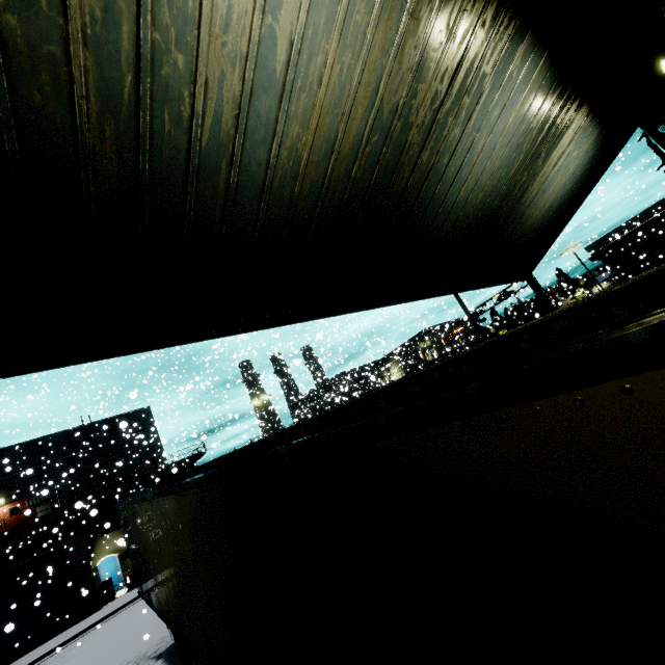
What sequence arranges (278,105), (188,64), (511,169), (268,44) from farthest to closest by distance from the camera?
1. (511,169)
2. (278,105)
3. (268,44)
4. (188,64)

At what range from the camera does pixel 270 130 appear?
3.87 meters

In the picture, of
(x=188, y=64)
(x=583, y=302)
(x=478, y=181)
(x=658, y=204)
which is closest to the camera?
(x=583, y=302)

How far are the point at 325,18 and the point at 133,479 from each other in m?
36.6

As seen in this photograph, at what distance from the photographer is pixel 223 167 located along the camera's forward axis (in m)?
3.80

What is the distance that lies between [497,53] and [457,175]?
6.26 ft

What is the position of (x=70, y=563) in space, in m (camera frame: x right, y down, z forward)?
(-17.70, 15.60, 22.44)

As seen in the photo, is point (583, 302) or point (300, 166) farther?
point (300, 166)

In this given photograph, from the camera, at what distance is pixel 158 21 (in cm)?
275

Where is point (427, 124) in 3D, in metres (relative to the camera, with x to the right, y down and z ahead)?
(1.53, -3.36, 5.36)

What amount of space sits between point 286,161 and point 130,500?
8580 millimetres

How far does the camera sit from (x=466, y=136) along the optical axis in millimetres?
6156

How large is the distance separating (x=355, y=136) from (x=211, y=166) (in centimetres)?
212

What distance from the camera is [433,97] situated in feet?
16.7

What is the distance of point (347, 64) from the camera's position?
3961 millimetres

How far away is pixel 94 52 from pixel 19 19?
43 cm

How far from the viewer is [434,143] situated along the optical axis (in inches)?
227

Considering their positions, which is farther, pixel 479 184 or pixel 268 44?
pixel 479 184

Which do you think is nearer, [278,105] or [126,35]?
[126,35]

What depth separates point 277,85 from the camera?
3625mm

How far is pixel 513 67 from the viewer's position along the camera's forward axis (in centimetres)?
580

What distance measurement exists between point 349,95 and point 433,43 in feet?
4.94

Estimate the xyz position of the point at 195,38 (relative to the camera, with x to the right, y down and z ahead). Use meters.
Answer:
(-1.22, -2.62, 2.97)
